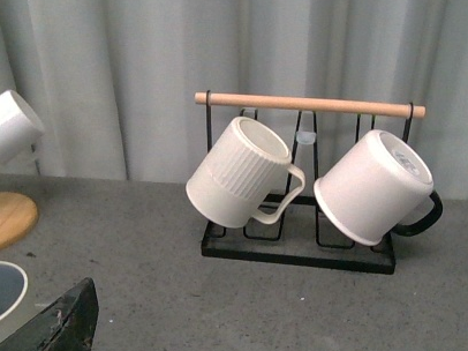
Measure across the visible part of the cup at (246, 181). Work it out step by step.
Real size ≈ 11.4 cm
Opposite edges: (216, 223), (279, 138)
Size in pixels = √((279 − 216)² + (223 − 138)²) = 106 px
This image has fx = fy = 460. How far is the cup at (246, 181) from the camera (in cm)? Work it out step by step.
Distance from the camera = focal length × real size / size in pixels = 460 × 11.4 / 106 = 49.5 cm
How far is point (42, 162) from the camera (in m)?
0.704
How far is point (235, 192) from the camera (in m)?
0.476
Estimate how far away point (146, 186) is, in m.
0.685
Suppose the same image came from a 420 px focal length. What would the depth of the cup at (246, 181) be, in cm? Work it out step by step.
Distance from the camera = focal length × real size / size in pixels = 420 × 11.4 / 106 = 45.2 cm
